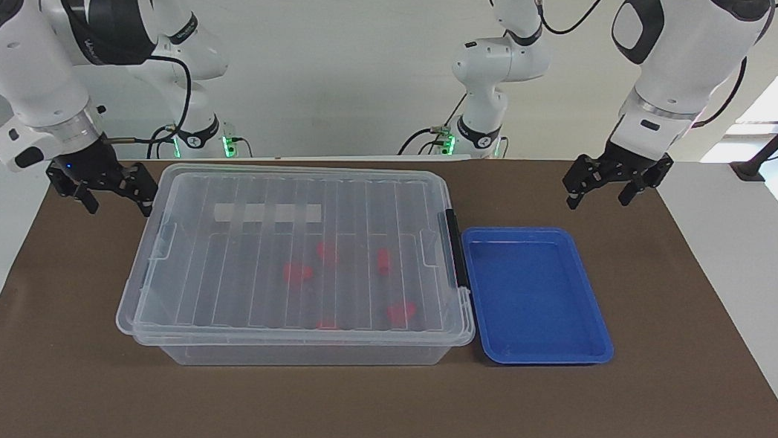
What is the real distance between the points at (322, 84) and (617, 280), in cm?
123.3
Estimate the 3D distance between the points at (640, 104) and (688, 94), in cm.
5.1
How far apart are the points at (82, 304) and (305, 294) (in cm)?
52.2
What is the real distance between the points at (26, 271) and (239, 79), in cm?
105.5
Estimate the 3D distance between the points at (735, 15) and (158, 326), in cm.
85.8
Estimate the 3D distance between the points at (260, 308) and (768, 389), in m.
1.012
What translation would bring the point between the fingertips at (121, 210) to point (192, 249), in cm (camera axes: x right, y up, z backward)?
8.3, -6.5, -10.4
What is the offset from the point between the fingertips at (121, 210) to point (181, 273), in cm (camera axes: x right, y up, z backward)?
7.2, -10.8, -7.7
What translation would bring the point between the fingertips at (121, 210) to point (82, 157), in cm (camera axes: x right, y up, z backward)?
1.9, 5.7, 14.8
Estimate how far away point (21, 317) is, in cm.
95.1
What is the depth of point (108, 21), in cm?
53.4
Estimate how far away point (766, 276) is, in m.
1.068
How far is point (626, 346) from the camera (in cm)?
94.6
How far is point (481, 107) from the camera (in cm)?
122.4
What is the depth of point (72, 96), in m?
0.547
